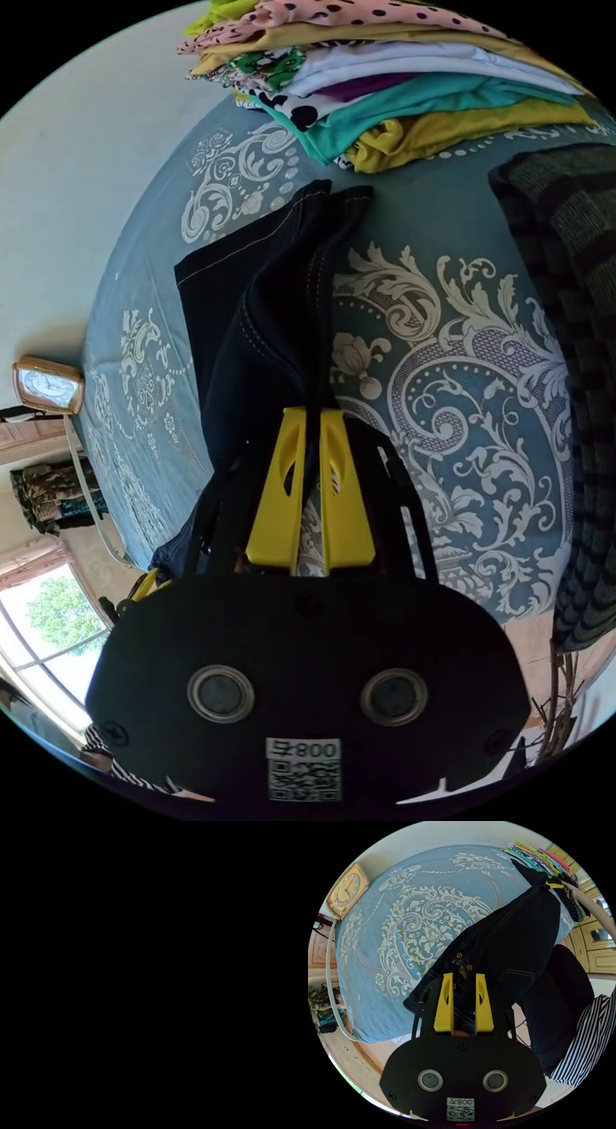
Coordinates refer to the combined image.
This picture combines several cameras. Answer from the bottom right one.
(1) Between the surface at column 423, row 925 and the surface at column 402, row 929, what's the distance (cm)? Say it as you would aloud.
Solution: Six centimetres
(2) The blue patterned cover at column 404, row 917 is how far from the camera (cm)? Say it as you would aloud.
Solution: Nineteen centimetres
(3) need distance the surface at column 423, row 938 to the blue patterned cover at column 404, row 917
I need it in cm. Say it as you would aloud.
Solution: Ten centimetres
